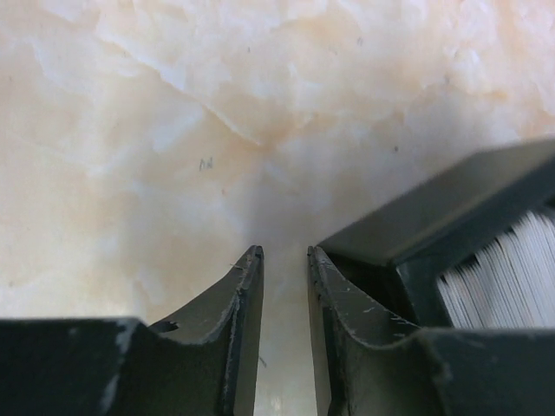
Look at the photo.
Where along the depth axis is the spot at (258, 133), counting from the camera in centimetres? Roughly is fine.

around 15 centimeters

Which one is more distant from the lens: the spot at (14, 222) or the spot at (332, 36)?

the spot at (332, 36)

please estimate depth for the spot at (55, 207)
Measure in centimetres. Roughly is fine.

around 13 centimeters

Depth check: which is nearer the camera, the spot at (336, 276) or the spot at (79, 152)?

the spot at (336, 276)

Camera-to-spot at (66, 57) range in centimetres? Roughly is fine.

around 13 centimeters

The spot at (258, 133) to the spot at (336, 276), how far in centimetres? Roughly is fine.

around 7 centimeters

